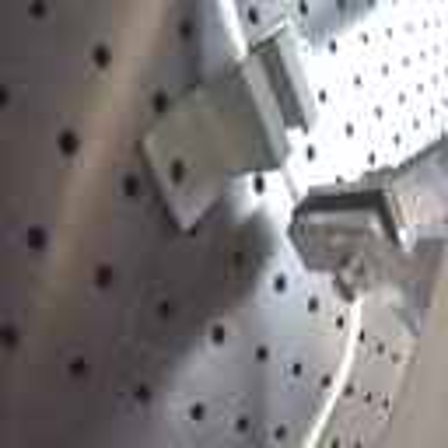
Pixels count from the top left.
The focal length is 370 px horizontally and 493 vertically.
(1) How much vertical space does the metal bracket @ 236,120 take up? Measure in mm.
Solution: 29 millimeters
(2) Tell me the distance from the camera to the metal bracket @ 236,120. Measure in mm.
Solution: 125 millimeters
